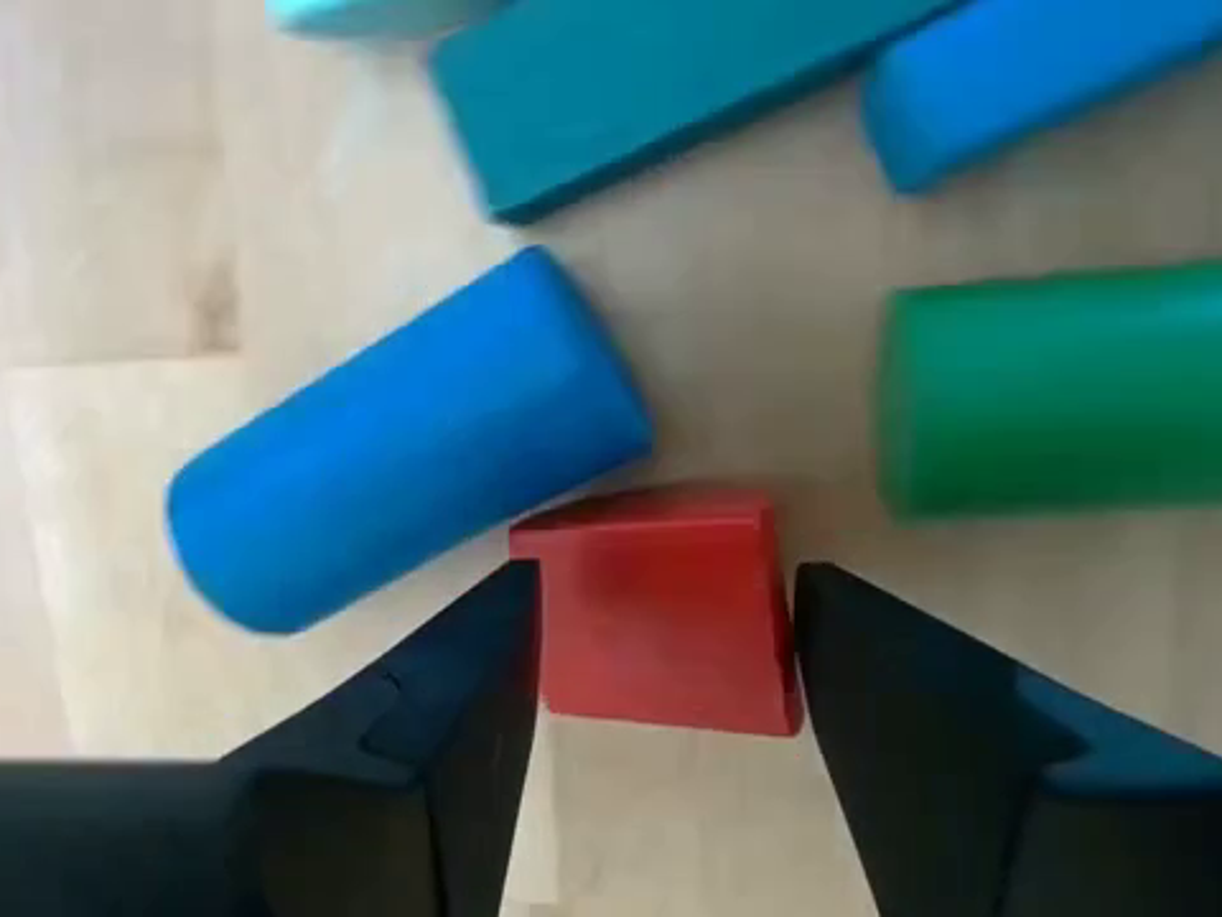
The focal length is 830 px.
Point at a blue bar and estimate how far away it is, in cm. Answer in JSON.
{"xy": [1011, 64], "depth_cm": 8.8}
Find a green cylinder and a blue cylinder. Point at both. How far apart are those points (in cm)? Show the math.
Green cylinder: pixel (1192, 383), depth ~ 8.8 cm
Blue cylinder: pixel (479, 411), depth ~ 10.0 cm
Gap in the image plane ~ 7.8 cm
Depth gap = 10.0 - 8.8 = 1.2 cm
Straight-line distance = sqrt(gap in the image plane**2 + depth gap**2) = sqrt(7.8**2 + 1.2**2) = 7.9 cm
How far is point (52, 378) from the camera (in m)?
0.139
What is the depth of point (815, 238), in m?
0.115
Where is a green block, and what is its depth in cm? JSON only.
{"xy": [586, 85], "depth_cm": 10.4}
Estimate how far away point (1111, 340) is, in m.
0.089
